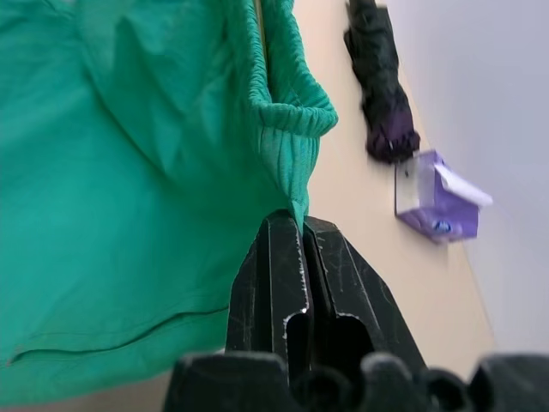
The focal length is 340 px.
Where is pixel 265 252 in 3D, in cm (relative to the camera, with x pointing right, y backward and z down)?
(-0.1, -7.0, 1.0)

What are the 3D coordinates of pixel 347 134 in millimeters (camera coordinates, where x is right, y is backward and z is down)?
(106, -466, -97)

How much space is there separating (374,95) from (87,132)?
0.40 m

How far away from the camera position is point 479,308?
55.4 centimetres

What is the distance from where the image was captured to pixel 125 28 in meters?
0.19

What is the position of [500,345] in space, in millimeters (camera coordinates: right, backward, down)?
(374, -546, 227)

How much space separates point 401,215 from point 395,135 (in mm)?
110

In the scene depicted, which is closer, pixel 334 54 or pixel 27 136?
pixel 27 136

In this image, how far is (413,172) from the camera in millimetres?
487

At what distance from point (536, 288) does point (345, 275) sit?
0.59m

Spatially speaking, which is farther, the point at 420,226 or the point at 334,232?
the point at 420,226

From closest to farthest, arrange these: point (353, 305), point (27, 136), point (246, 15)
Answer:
point (353, 305) < point (246, 15) < point (27, 136)

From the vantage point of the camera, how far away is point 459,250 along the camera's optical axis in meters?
0.57

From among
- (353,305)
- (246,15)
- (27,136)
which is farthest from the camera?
(27,136)

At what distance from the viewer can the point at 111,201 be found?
0.21m

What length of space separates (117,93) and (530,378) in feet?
0.77

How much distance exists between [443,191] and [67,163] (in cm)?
43.0

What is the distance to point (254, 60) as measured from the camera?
101mm

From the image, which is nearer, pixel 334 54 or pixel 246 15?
pixel 246 15

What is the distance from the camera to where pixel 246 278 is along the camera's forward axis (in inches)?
2.63

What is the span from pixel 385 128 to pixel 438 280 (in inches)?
9.30

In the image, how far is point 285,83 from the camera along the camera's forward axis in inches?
4.02

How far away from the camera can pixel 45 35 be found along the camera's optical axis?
21.2 centimetres
